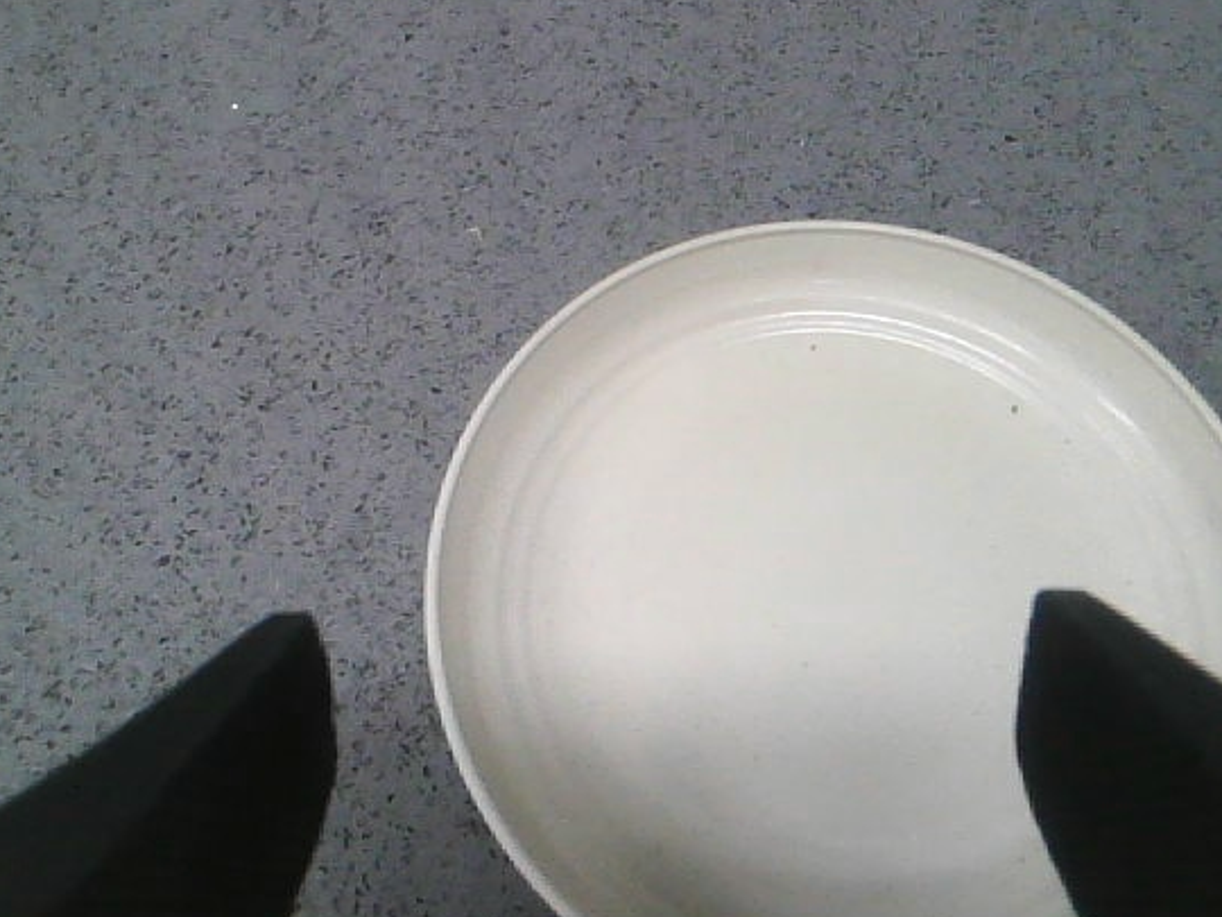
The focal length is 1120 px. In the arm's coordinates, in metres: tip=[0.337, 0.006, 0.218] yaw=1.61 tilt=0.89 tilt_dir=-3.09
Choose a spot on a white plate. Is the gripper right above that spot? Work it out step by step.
White plate: pixel (761, 503)
Going straight down, the gripper lands at: (663, 854)
Offset right in the picture ≈ 0.025 m
Offset up in the picture ≈ 0.085 m
Picture right, in the arm's axes = (cos(yaw), sin(yaw)) = (cos(1.61), sin(1.61)) = (-0.039, 0.999)
Picture up, in the arm's axes = (-sin(yaw), cos(yaw)) = (-0.999, -0.039)
Move = offset right * picture right + offset up * picture up = 0.025 * (-0.039, 0.999) + 0.085 * (-0.999, -0.039) = (-0.086, 0.022) m
Target = tip + move = (0.337, 0.006) + (-0.086, 0.022) = (0.251, 0.028) m
Distance to move = sqrt((-0.086)^2 + 0.022^2) = 0.089 m
Lined up (within 0.02 m)? 0.089 >= 0.02, so no
